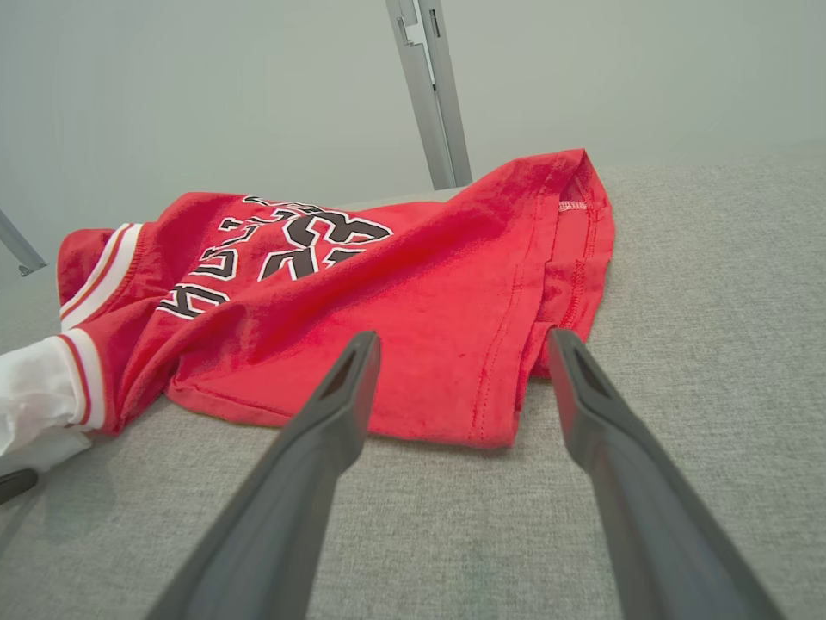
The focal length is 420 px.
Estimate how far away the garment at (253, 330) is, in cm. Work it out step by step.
Physical size ~ 31.3 cm
Endpoints: (22, 356), (602, 291)
Size in pixels = sqrt((602 - 22)**2 + (356 - 291)**2) = 584 px
Distance from the camera = focal length * physical size / size in pixels = 420 * 31.3 / 584 = 22.5 cm
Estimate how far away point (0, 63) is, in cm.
68.8
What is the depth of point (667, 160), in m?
0.372
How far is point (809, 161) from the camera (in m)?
0.325
